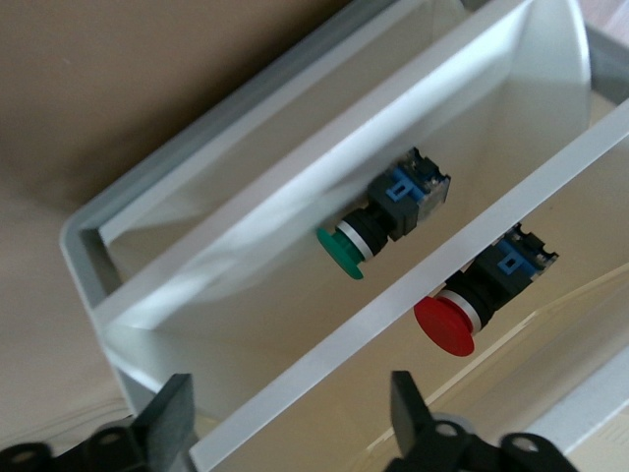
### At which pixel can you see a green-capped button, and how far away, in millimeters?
x=345, y=253, 205 millimetres

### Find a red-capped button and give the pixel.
x=447, y=324

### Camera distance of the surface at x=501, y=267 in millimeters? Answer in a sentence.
Its depth is about 185 millimetres.

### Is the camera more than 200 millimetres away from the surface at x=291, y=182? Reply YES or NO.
NO

